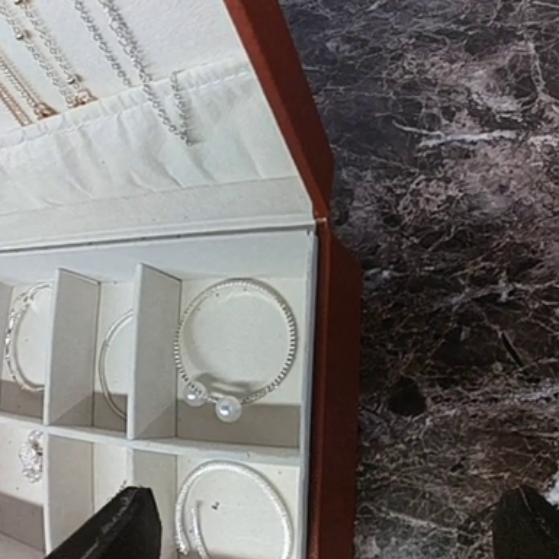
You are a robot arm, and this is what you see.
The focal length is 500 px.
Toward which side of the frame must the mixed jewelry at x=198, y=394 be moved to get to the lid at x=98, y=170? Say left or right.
left
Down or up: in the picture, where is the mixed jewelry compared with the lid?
down
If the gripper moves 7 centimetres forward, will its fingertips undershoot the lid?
yes
